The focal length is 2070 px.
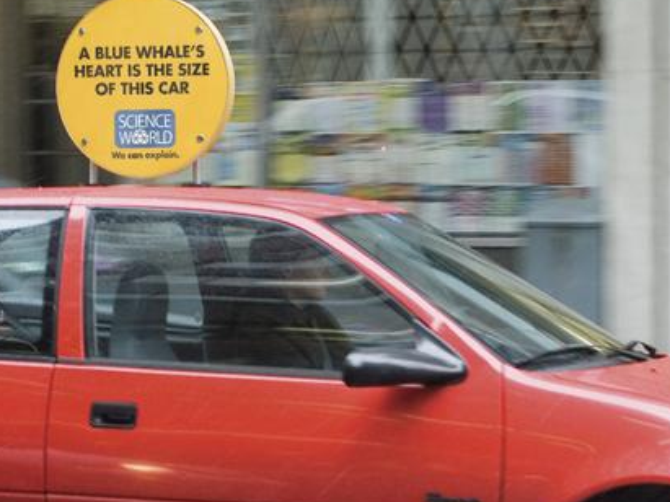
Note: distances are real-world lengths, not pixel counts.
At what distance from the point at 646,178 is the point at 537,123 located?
811 millimetres

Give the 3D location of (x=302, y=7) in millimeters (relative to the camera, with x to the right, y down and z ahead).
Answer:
(-211, -1580, 13532)

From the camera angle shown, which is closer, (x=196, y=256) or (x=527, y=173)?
(x=196, y=256)

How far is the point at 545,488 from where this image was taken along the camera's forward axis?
235 inches

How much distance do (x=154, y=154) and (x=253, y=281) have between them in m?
3.27

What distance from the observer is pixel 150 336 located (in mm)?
6438

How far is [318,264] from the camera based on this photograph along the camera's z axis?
6.39 m

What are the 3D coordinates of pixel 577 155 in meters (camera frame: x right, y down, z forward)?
(1.52, -0.60, 13.02)

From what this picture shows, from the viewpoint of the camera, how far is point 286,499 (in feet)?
20.2

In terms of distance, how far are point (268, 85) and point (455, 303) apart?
739 cm

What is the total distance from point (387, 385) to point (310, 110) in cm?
761

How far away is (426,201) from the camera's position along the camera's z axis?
1332cm

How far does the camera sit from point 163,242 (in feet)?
21.4

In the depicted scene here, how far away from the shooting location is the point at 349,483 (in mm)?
6114

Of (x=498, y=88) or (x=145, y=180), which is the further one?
(x=498, y=88)

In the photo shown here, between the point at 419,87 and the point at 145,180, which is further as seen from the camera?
the point at 419,87

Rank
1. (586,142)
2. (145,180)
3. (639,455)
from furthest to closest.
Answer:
1. (586,142)
2. (145,180)
3. (639,455)

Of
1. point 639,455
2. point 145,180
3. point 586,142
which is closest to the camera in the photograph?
point 639,455

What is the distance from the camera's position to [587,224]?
13017 millimetres

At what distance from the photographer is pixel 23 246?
6635 mm

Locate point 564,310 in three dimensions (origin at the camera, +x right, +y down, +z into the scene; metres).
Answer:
(0.78, 0.20, 7.00)

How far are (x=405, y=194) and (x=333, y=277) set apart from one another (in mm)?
7004

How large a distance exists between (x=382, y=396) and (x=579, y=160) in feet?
23.3
